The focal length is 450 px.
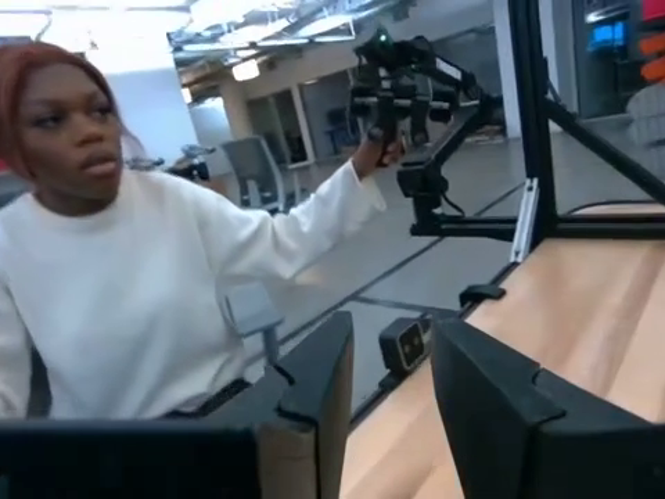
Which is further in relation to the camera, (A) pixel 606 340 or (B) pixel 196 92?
(B) pixel 196 92

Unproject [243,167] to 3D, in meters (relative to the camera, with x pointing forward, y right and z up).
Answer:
(3.958, -0.781, 0.723)

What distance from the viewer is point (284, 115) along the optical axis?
526.0 cm

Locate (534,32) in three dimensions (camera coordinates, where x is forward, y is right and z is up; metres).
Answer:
(0.654, 0.301, 0.323)

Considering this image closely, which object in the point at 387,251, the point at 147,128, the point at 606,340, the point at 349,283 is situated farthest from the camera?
the point at 147,128

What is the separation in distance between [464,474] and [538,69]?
2.369 ft

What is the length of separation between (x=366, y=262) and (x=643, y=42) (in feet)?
7.119

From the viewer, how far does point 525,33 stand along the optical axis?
65.6cm

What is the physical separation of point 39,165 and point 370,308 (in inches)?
86.21

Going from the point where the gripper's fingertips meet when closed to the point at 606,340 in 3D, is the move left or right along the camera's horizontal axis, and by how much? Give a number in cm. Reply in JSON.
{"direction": "right", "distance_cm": 26.6}

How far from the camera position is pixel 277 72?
531.6 centimetres

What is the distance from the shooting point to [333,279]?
329.4 cm

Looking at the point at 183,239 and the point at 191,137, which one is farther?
the point at 191,137

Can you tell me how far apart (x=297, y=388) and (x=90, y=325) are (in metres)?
0.680

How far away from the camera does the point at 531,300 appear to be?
564 millimetres

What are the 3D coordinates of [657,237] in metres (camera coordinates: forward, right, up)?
(0.640, 0.480, 0.017)

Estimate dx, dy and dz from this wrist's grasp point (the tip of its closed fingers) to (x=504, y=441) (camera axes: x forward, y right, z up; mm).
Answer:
(-43, 12, -10)

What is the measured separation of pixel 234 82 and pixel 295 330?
371.0cm

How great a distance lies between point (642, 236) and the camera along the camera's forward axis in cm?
65.3

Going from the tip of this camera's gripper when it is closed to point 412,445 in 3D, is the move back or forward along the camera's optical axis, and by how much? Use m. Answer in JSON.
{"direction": "forward", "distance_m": 0.266}

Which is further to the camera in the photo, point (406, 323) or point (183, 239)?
point (183, 239)

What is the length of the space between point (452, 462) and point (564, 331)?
8.69 inches

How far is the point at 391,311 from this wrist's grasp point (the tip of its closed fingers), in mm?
2481

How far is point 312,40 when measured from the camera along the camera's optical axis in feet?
17.446

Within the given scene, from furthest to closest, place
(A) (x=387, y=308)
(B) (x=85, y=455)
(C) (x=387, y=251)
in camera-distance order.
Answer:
(C) (x=387, y=251), (A) (x=387, y=308), (B) (x=85, y=455)

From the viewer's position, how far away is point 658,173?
228.2 centimetres

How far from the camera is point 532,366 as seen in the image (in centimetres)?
7.4
